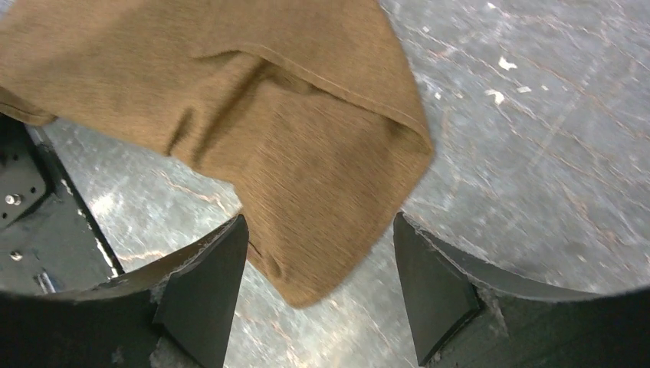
Ignoring left-right and up-down, how far ahead of the fingers along the gripper's pointing direction is the plain brown soft-cloth napkin located at <258, 87>?
(A) 7 cm
(B) 45 cm
(C) 25 cm
(D) 13 cm
-> D
Estimate how far the plain brown soft-cloth napkin located at <258, 87> sits to the left or right of the gripper tips.
(A) left by 5 cm
(B) right by 5 cm
-> A
